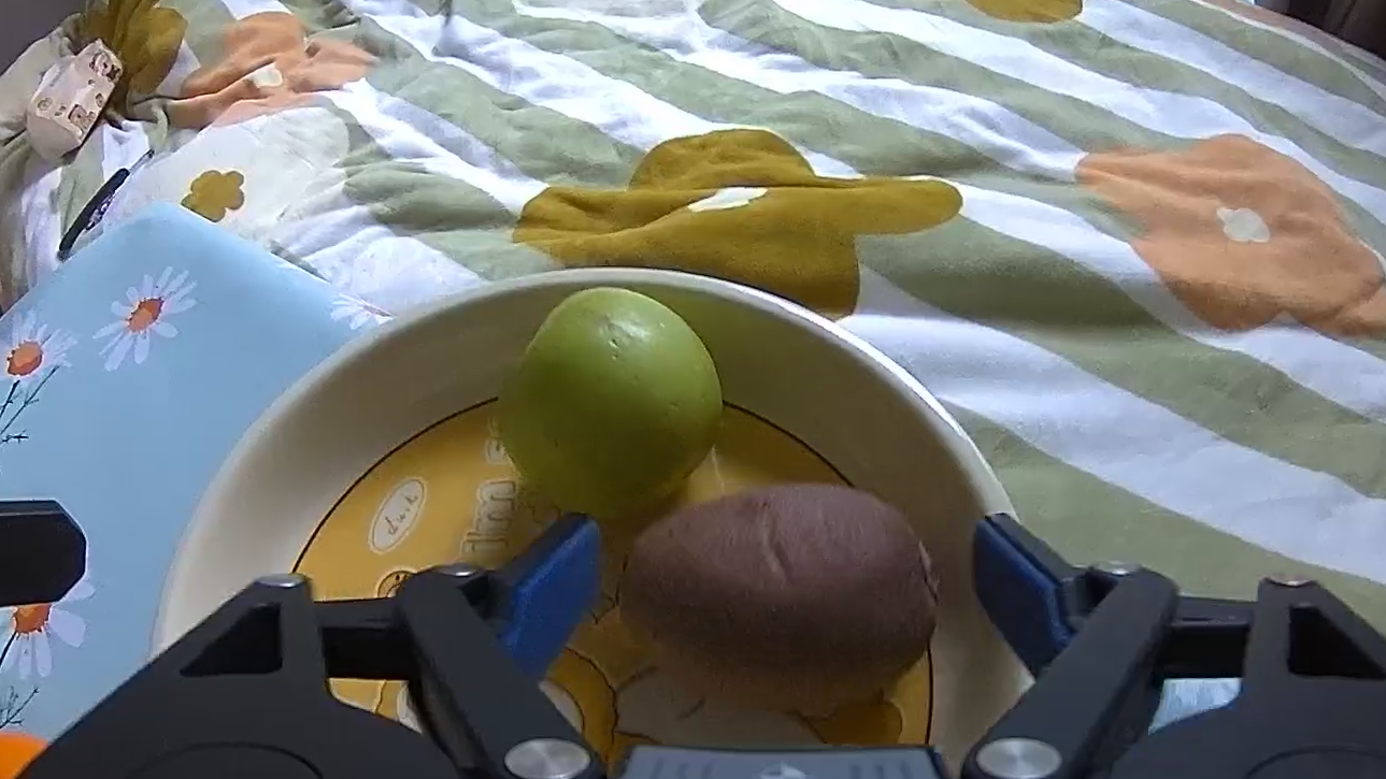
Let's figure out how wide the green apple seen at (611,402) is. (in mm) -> 47 mm
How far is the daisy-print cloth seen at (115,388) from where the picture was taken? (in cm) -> 22.4 cm
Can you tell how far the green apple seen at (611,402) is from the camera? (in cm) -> 17.0 cm
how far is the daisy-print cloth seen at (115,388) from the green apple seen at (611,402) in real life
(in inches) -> 8.6 in
